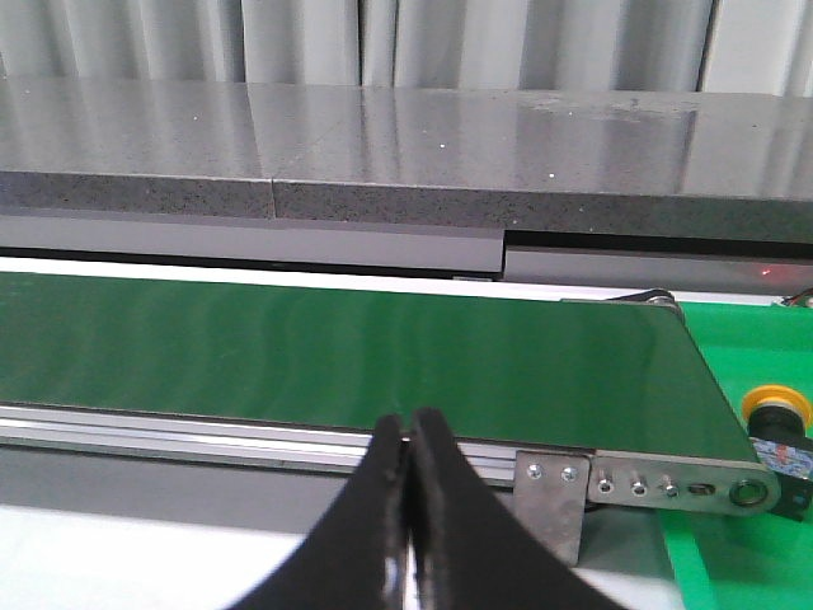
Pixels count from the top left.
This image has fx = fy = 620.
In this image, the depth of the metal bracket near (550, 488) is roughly 29.5 centimeters.
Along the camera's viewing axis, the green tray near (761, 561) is 31.4 centimeters out.
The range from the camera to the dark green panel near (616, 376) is 34.0 centimeters.
